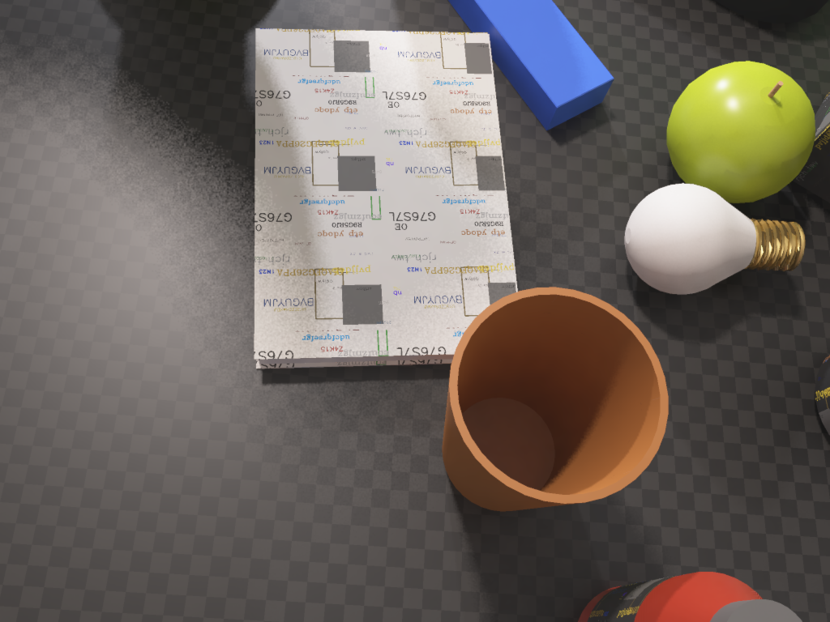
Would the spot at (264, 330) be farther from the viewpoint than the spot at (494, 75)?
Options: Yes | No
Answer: No
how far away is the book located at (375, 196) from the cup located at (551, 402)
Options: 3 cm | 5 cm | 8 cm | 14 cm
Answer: 14 cm
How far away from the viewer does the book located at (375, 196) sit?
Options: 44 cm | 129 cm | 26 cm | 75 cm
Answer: 44 cm
